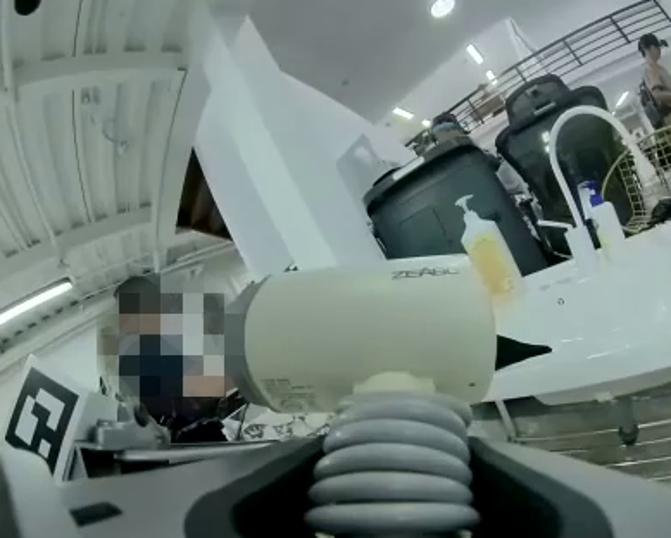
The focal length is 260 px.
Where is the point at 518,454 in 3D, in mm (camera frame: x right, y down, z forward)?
(59, 62, 59)

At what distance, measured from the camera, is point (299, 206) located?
92.9cm

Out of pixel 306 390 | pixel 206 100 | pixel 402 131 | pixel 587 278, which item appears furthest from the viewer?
pixel 402 131

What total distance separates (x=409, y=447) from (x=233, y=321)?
9.9cm

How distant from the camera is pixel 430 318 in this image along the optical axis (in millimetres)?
98

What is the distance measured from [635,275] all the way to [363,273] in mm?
677

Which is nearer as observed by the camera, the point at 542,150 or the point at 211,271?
the point at 542,150

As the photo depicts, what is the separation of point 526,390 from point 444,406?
327mm

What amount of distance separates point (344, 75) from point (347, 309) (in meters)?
5.922

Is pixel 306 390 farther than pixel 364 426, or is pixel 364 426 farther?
pixel 306 390

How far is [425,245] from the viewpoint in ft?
3.209

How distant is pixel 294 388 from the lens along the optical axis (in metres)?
0.114

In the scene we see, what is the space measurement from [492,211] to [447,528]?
99.0 centimetres

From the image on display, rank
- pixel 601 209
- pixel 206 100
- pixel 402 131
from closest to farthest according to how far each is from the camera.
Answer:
pixel 601 209
pixel 206 100
pixel 402 131

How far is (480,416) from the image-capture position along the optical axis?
855 mm

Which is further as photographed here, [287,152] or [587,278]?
[287,152]

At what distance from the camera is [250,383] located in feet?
0.399

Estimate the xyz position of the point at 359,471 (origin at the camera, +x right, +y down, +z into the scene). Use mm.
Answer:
(5, 67, 71)

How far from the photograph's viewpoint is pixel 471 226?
0.622 m

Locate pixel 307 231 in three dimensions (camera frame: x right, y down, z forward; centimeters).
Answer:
(-9.7, -13.0, 93.5)

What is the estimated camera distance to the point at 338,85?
16.009 ft

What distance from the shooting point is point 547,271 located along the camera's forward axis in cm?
57.8

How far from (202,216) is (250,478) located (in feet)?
11.730
